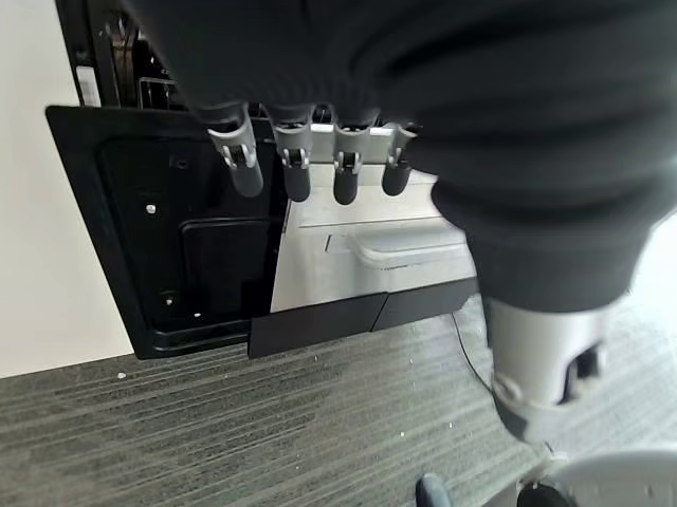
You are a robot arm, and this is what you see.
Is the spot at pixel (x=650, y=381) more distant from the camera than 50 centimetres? Yes.
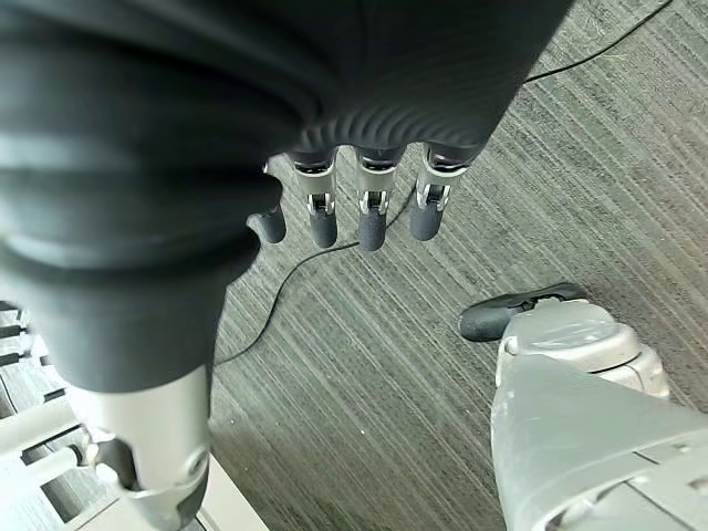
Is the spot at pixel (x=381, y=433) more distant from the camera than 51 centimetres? Yes.
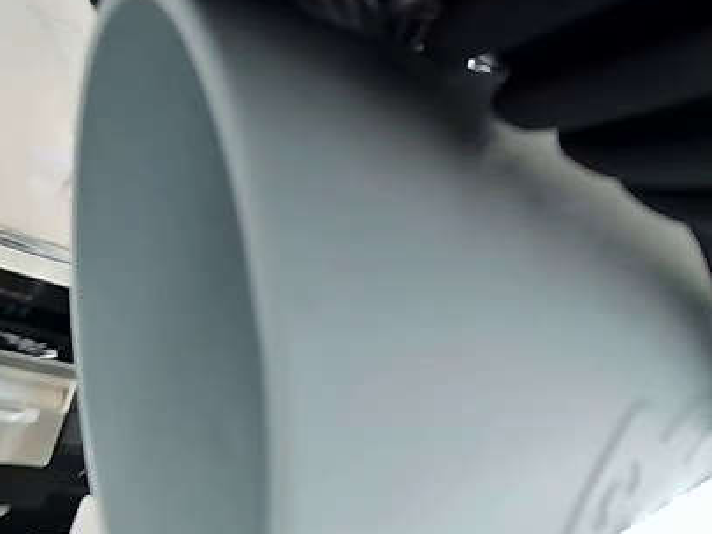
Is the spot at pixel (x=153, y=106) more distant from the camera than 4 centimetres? Yes.
